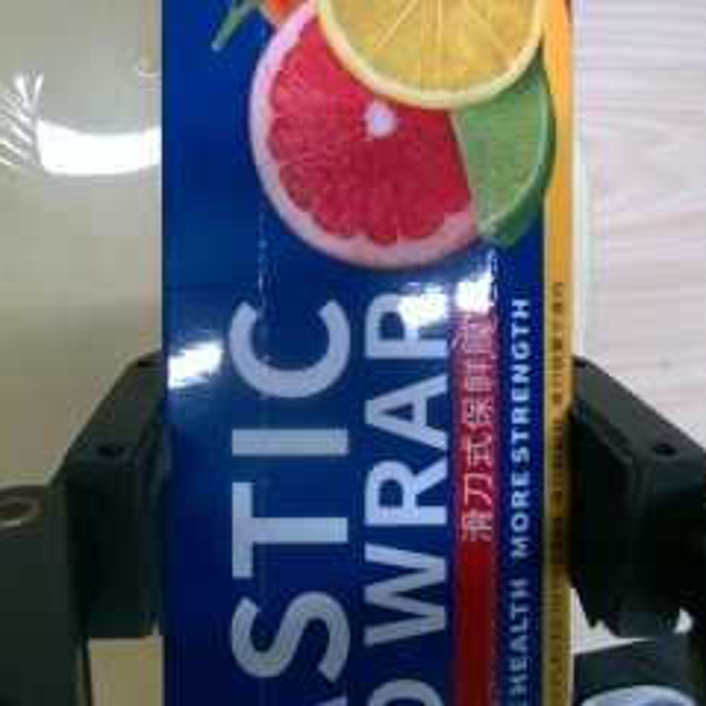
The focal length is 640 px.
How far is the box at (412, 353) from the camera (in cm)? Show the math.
Physical size ≈ 5.4 cm
Edges: (166, 353), (569, 353)
Size in pixels = 569 − 166 = 403 px
Depth = focal length × physical size ÷ size in pixels = 640 × 5.4 ÷ 403 = 8.6 cm
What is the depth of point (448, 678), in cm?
8.4
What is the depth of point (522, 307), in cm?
8.5
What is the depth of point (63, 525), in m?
0.066
